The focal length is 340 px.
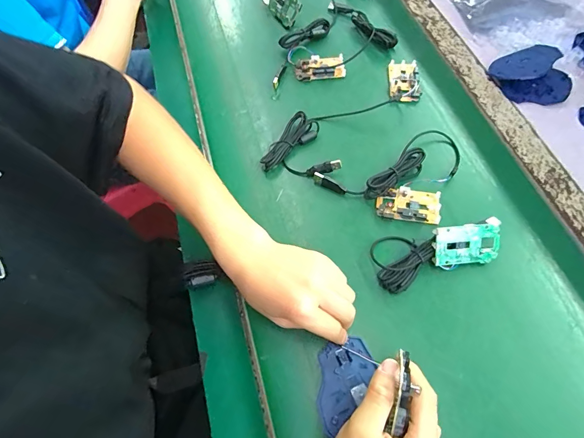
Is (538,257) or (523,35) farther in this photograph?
(523,35)

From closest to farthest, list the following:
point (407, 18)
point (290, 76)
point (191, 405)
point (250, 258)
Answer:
point (250, 258), point (191, 405), point (290, 76), point (407, 18)

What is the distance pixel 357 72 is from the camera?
0.562 metres

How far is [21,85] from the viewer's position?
10.86 inches

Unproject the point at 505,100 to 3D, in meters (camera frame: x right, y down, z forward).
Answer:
(0.333, -0.184, 0.509)

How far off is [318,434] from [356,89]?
474 millimetres

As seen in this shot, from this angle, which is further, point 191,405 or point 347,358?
point 191,405

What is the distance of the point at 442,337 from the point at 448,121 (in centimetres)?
31.4

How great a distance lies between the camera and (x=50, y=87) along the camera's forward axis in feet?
0.968

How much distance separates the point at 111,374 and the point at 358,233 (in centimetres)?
29.5

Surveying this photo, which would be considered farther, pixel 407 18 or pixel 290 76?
pixel 407 18

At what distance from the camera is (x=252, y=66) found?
23.06 inches

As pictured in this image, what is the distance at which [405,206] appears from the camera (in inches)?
17.13

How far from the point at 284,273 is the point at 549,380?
0.961ft

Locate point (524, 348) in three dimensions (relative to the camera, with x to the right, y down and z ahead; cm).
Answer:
(24.9, 13.9, 34.8)

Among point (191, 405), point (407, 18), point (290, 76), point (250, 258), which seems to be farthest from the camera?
point (407, 18)

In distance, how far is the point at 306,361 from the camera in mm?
363

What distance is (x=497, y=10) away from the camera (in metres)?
0.591

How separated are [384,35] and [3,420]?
0.650 metres

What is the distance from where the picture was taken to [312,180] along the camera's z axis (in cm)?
46.3

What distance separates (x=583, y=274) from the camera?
38.3 cm

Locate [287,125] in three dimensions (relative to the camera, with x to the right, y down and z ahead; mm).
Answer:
(-5, -137, 502)

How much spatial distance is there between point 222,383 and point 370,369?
153mm
